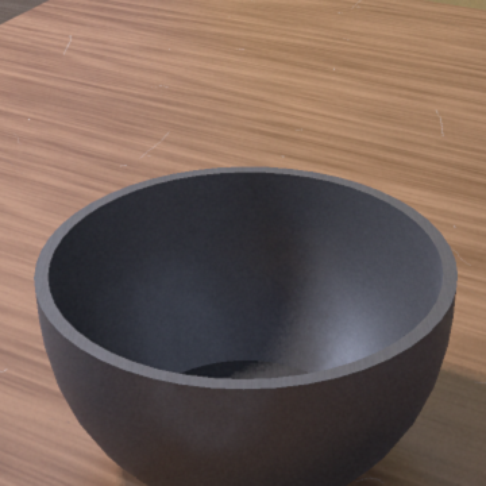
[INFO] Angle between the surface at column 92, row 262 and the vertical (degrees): 6°
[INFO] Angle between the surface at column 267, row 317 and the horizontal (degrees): 58°
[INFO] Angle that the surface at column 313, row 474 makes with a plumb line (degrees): 19°
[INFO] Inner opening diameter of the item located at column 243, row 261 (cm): 12.3 centimetres
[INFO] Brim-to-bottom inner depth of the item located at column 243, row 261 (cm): 6.6 centimetres
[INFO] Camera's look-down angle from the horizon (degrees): 31°
